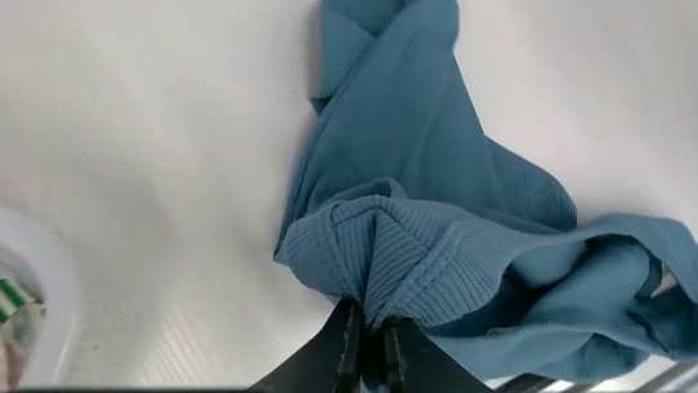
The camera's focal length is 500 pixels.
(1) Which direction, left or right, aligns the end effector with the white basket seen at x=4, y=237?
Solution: left
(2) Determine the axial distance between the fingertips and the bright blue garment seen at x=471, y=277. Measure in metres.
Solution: 0.008 m
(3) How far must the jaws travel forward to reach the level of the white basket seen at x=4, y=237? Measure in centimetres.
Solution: 3.8 cm
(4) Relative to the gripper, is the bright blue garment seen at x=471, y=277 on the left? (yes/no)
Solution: no
